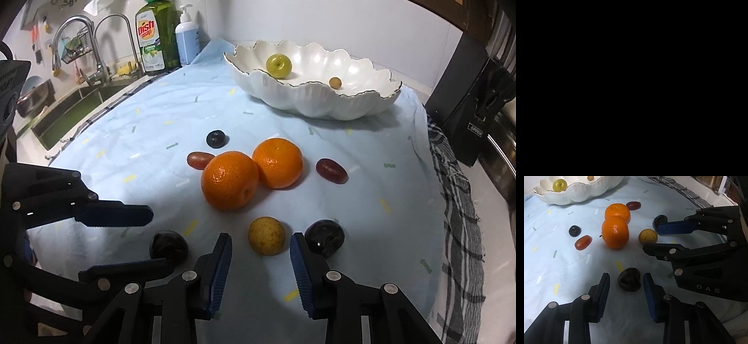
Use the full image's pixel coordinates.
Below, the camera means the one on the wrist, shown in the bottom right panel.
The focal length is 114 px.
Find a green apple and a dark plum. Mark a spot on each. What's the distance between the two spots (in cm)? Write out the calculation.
Green apple: at (560, 184), depth ≈ 26.0 cm
Dark plum: at (629, 279), depth ≈ 12.3 cm
Difference in the image plane ≈ 29.8 cm
Depth difference = 26.0 − 12.3 = 13.7 cm
Straight-line distance = √(difference in the image plane² + depth difference²) = √(29.8² + 13.7²) = 32.8 cm
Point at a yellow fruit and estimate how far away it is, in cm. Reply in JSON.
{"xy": [648, 236], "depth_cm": 16.0}
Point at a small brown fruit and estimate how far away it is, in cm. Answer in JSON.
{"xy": [590, 177], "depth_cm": 31.3}
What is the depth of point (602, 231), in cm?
14.9
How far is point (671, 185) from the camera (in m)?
0.316
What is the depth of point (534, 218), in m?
0.231
